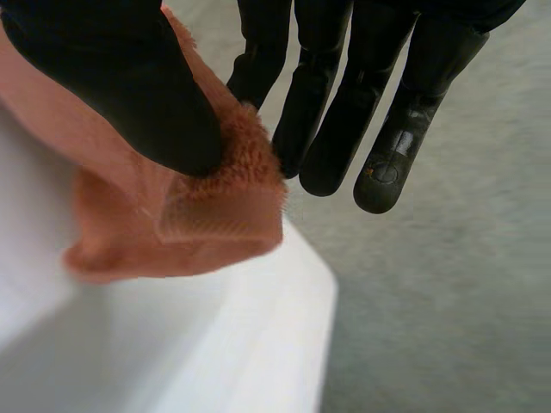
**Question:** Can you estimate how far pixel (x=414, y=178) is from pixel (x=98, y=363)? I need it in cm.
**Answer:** approx 62.3 cm

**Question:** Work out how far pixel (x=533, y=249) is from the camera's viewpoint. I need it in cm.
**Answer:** Approximately 66.5 cm.

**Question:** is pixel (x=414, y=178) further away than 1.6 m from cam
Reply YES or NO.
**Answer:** NO

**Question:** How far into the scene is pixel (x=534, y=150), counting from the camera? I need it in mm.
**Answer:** I'd say 618 mm.

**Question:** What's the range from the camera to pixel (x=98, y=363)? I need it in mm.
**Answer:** 276 mm.

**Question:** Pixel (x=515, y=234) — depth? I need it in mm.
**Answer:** Estimated at 666 mm.

